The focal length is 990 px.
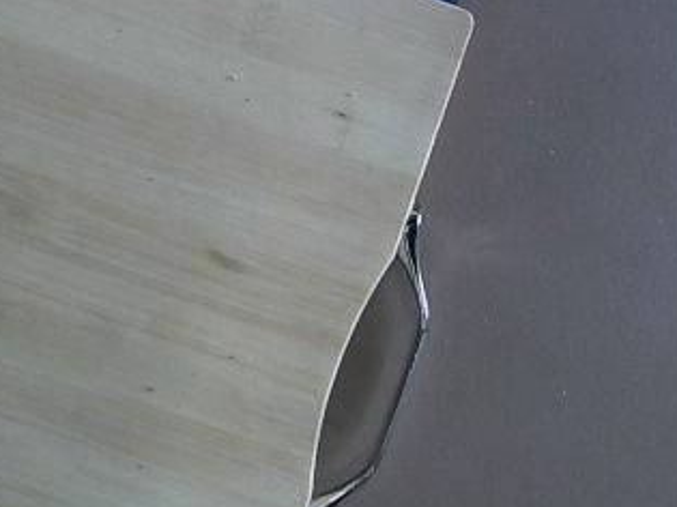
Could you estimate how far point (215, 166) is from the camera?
0.31m

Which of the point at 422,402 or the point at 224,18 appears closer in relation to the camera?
the point at 224,18

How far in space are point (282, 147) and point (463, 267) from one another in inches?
2.83

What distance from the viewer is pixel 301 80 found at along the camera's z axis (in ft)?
1.02

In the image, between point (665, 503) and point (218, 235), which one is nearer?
point (218, 235)

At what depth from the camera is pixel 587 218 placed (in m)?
0.33

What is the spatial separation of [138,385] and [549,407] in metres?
0.14

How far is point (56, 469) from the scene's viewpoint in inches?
12.82

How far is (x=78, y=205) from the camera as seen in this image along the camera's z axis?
31.4cm

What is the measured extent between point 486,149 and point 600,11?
5.8 centimetres

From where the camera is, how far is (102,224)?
315 millimetres

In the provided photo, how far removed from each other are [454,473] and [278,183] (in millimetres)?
113

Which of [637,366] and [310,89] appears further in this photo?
[637,366]

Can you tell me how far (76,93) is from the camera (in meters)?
0.31

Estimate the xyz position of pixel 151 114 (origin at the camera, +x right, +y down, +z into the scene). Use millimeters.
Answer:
(-59, -44, 312)

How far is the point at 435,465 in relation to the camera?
34.0 cm

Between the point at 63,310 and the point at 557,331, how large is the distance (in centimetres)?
16.1

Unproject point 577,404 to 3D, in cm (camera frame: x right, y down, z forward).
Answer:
(7.9, 4.9, 33.9)

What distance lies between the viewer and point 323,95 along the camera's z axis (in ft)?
1.03

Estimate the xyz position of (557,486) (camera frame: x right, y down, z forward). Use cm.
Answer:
(7.2, 7.7, 34.3)

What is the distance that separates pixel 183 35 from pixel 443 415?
151 mm
